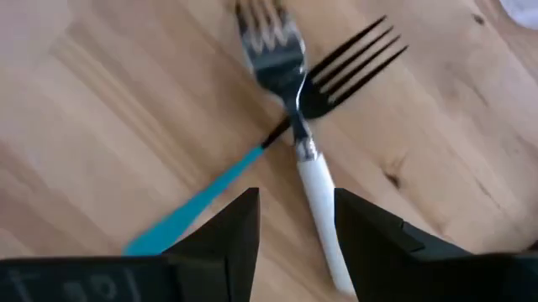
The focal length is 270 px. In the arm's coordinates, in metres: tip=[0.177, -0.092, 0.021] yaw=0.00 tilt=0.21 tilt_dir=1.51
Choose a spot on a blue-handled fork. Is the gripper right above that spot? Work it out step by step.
Blue-handled fork: at (203, 199)
Going straight down, the gripper lands at: (293, 176)
Error right in the image ≈ -0.047 m
Error up in the image ≈ -0.012 m
Image right, in the arm's axes = (cos(yaw), sin(yaw)) = (cos(0.00), sin(0.00)) = (1.000, 0.000)
Image up, in the arm's axes = (-sin(yaw), cos(yaw)) = (0.000, 1.000)
Move = error right · image right + error up · image up = -0.047 · (1.000, 0.000) + (-0.012) · (0.000, 1.000) = (-0.047, -0.012) m
Goal = tip + move = (0.177, -0.092) + (-0.047, -0.012) = (0.130, -0.104) m
Distance to move = √((-0.047)² + (-0.012)²) = 0.049 m
Lined up (within 0.02 m)? 0.049 ≥ 0.02, so no
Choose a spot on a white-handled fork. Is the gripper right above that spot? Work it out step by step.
White-handled fork: at (317, 179)
Going straight down, the gripper lands at: (293, 176)
Error right in the image ≈ 0.012 m
Error up in the image ≈ -0.001 m
Image right, in the arm's axes = (cos(yaw), sin(yaw)) = (cos(0.00), sin(0.00)) = (1.000, 0.000)
Image up, in the arm's axes = (-sin(yaw), cos(yaw)) = (0.000, 1.000)
Move = error right · image right + error up · image up = 0.012 · (1.000, 0.000) + (-0.001) · (0.000, 1.000) = (0.012, -0.001) m
Goal = tip + move = (0.177, -0.092) + (0.012, -0.001) = (0.189, -0.093) m
Distance to move = √(0.012² + (-0.001)²) = 0.012 m
Lined up (within 0.02 m)? 0.012 < 0.02, so yes
